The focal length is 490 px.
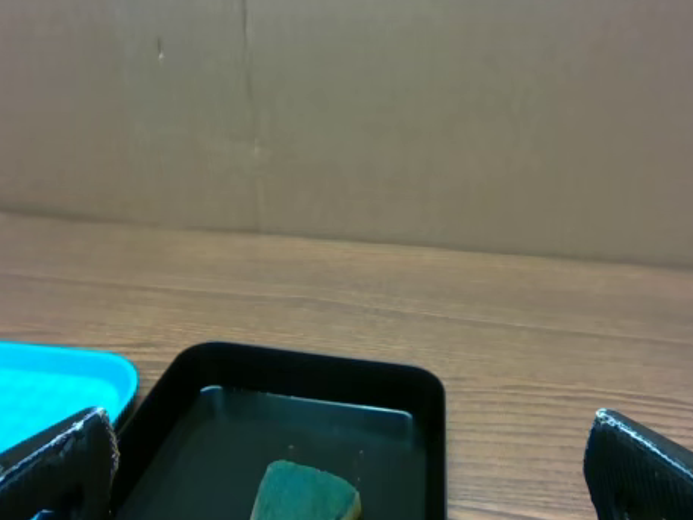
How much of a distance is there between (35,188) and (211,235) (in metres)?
0.26

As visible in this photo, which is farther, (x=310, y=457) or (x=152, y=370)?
(x=152, y=370)

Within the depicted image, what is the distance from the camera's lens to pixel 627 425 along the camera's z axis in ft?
0.27

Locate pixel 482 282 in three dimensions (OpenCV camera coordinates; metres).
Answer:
(0.150, 0.025, 0.542)

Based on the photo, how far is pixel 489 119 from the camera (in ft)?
1.79

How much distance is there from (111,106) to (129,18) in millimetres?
107

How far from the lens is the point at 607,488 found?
8.8cm

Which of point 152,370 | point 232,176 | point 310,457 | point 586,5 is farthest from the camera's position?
point 232,176

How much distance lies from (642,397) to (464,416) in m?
0.15

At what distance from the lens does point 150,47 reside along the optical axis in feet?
1.81

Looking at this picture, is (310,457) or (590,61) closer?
(310,457)

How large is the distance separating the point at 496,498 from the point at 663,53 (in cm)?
46.8

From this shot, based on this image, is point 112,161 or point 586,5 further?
point 112,161

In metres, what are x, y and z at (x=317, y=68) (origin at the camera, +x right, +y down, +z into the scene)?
(-0.032, -0.212, 0.543)

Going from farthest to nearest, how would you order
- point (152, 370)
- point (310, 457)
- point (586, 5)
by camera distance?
point (586, 5) → point (152, 370) → point (310, 457)

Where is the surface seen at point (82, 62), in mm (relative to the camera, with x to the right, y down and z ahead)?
(-309, -231, 571)

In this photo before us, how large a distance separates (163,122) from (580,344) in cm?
52.0

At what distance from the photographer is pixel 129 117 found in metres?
0.59

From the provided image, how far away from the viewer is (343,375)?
350mm

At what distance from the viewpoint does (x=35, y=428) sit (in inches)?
13.23

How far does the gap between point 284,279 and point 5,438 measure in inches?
11.08

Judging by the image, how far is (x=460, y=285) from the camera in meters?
0.54

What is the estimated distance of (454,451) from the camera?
0.33m
